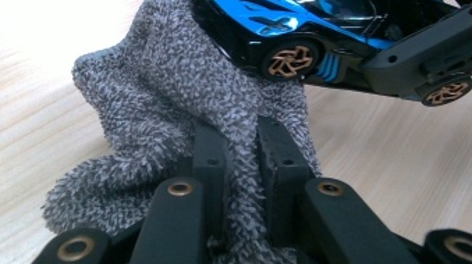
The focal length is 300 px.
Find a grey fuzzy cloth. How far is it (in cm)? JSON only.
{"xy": [160, 82], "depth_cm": 9.9}
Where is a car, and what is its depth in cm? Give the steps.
Pixel: (309, 21)
Endpoints: (193, 2), (466, 45)
Apparent size = √((466 − 193)² + (45 − 2)²) = 276 px
Real size ≈ 9.5 cm
Depth = focal length × real size / apparent size = 300 × 9.5 / 276 = 10.3 cm
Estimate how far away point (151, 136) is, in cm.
9.4
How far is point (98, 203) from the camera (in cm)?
8.9
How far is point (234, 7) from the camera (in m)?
0.11
